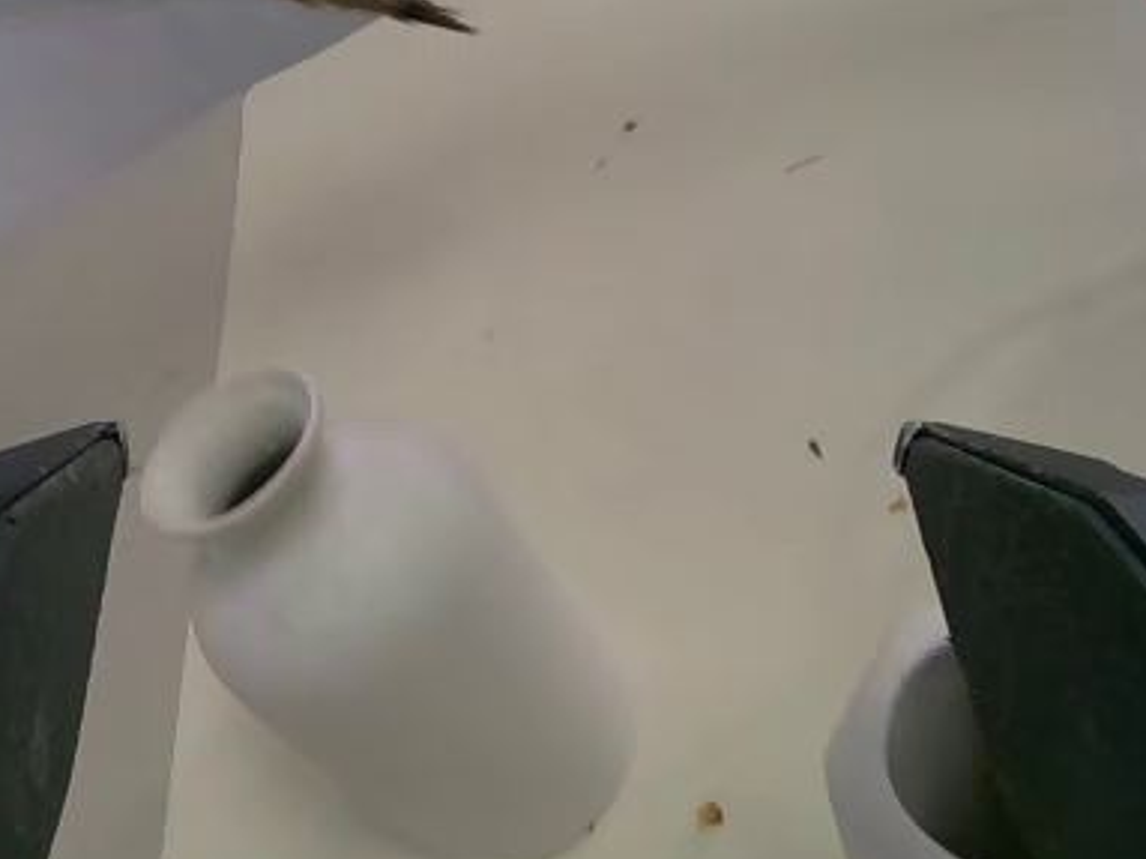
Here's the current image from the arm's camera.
(1) What is the depth value of the rounder matte white ceramic vase located at column 381, row 612? Measure in centimetres.
Solution: 27.4cm
(2) Let's figure out how wide the rounder matte white ceramic vase located at column 381, row 612 is. Measure in centimetres.
Solution: 7.7cm
